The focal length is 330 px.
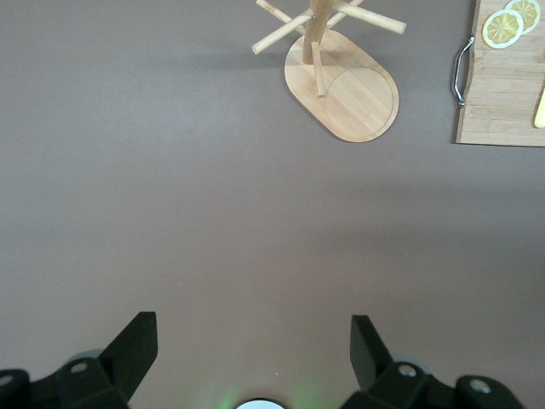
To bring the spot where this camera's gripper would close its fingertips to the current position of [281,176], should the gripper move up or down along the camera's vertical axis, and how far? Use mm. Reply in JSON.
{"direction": "up", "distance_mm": 120}

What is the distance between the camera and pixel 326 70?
0.571 metres

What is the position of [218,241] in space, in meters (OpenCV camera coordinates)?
(-0.110, 0.065, 0.644)

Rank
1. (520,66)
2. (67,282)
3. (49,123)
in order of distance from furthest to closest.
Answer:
(67,282) > (49,123) > (520,66)

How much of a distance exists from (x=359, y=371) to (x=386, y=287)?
0.561 m

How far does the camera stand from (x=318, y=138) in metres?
0.601

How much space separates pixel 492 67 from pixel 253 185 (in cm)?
45.7

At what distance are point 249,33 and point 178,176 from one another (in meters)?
0.285

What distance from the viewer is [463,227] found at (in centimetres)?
62.3

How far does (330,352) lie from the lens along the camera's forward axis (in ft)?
2.238

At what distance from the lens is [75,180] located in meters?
0.629

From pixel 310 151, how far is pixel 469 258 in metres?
0.373

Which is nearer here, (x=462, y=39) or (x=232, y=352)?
(x=462, y=39)

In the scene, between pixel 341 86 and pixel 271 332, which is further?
pixel 271 332

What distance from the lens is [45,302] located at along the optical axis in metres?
0.681

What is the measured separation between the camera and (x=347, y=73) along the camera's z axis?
571 millimetres

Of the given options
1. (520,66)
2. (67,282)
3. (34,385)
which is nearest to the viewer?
(34,385)

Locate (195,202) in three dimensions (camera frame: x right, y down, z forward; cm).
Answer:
(-15.2, -1.1, 63.1)

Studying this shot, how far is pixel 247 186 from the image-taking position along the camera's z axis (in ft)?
2.039

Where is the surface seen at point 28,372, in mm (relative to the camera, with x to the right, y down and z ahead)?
(-535, 357, 712)

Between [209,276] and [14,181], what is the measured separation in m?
0.419

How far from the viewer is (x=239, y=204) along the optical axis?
0.629m

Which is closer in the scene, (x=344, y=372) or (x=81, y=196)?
(x=81, y=196)

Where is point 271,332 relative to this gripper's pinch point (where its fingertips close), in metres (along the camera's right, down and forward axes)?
(0.002, 0.194, 0.514)

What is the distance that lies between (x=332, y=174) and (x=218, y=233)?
9.66 inches

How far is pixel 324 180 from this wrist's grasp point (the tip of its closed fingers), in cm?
47.6

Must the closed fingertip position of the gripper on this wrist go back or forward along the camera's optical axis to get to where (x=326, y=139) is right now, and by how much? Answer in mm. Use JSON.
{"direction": "forward", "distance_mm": 437}
